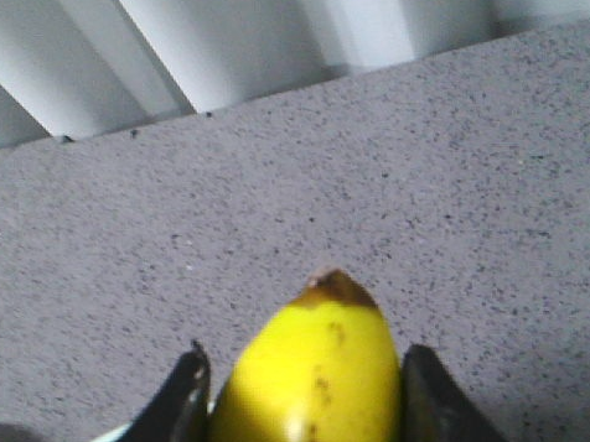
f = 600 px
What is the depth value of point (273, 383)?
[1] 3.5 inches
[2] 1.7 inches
1

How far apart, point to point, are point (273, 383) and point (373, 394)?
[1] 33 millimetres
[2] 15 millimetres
2

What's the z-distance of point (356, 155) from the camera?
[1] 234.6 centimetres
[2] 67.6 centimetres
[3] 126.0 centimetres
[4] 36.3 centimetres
4

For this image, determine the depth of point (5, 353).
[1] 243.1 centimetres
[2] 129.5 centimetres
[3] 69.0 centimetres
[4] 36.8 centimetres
4

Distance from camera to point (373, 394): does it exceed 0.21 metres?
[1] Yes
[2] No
2

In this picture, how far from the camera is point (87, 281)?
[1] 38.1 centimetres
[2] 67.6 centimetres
1

